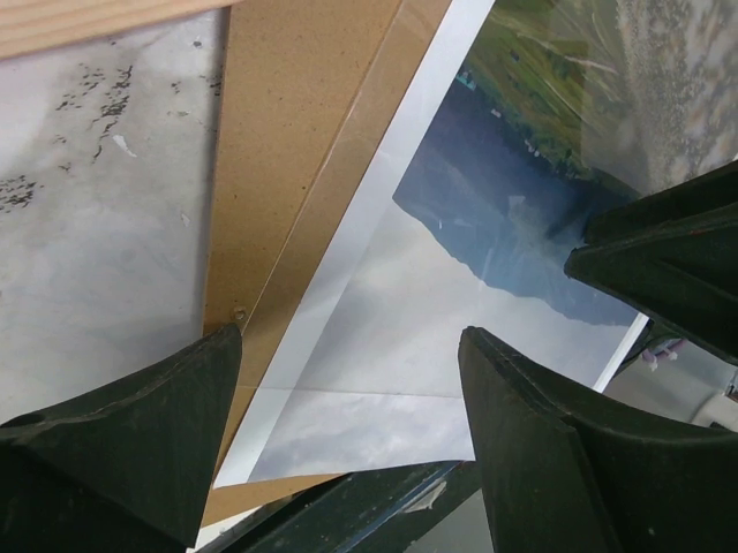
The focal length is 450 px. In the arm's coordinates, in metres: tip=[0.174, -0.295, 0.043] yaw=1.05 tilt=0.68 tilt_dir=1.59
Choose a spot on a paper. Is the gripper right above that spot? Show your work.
Paper: pixel (539, 143)
Going straight down, the gripper lands at: (317, 305)
Gap right in the picture ≈ 0.107 m
Gap up in the picture ≈ 0.044 m
Picture right, in the arm's axes = (cos(yaw), sin(yaw)) = (cos(1.05), sin(1.05)) = (0.498, 0.867)
Picture up, in the arm's axes = (-sin(yaw), cos(yaw)) = (-0.867, 0.498)
Move = gap right × picture right + gap up × picture up = 0.107 × (0.498, 0.867) + 0.044 × (-0.867, 0.498) = (0.015, 0.115) m
New position = tip + move = (0.174, -0.295) + (0.015, 0.115) = (0.189, -0.180) m
Distance to move = √(0.015² + 0.115²) = 0.116 m
Lined up (within 0.02 m)? 0.116 ≥ 0.02, so no
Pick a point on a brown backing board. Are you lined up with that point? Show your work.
Brown backing board: pixel (321, 69)
Going straight down, the gripper lands at: (317, 305)
Gap right in the picture ≈ 0.007 m
Gap up in the picture ≈ 0.079 m
Picture right, in the arm's axes = (cos(yaw), sin(yaw)) = (cos(1.05), sin(1.05)) = (0.498, 0.867)
Picture up, in the arm's axes = (-sin(yaw), cos(yaw)) = (-0.867, 0.498)
Move = gap right × picture right + gap up × picture up = 0.007 × (0.498, 0.867) + 0.079 × (-0.867, 0.498) = (-0.065, 0.045) m
New position = tip + move = (0.174, -0.295) + (-0.065, 0.045) = (0.109, -0.250) m
Distance to move = √((-0.065)² + 0.045²) = 0.079 m
Lined up (within 0.02 m)? 0.079 ≥ 0.02, so no
